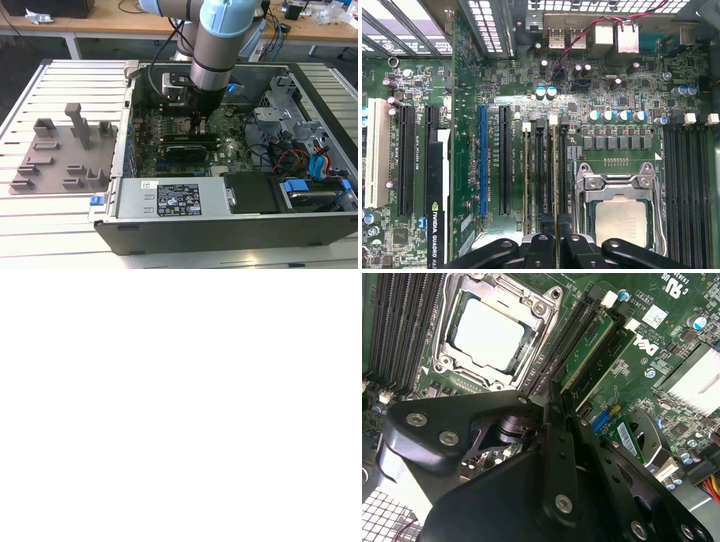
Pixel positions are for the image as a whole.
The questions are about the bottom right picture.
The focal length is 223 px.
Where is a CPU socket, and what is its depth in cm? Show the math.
Pixel: (493, 332)
Edge pixels: (440, 318), (545, 343)
Size in the image = √((545 − 440)² + (343 − 318)²) = 108 px
Physical size ≈ 7.8 cm
Distance = focal length × physical size / size in the image = 223 × 7.8 / 108 = 16.1 cm
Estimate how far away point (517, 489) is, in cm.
7.1
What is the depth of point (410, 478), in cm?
6.8
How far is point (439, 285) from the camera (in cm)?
14.8
